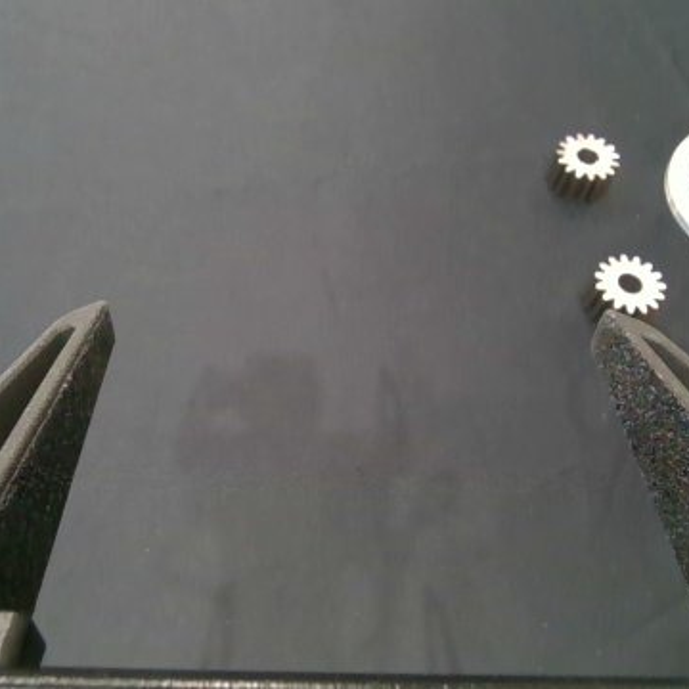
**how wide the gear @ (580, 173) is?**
3.8 cm

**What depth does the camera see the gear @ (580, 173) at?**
41.9 cm

